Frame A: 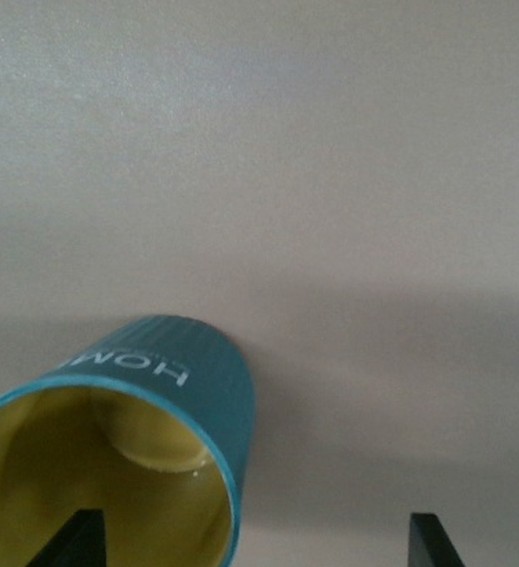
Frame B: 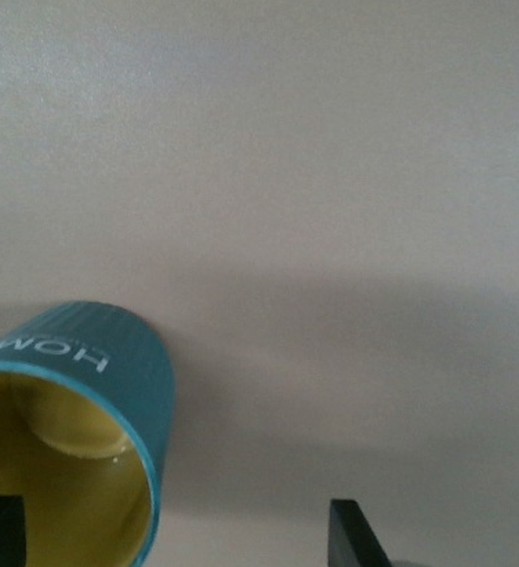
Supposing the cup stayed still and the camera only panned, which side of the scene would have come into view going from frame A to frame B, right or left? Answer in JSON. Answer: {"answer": "right"}
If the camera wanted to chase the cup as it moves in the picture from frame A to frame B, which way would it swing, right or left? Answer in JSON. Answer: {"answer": "left"}
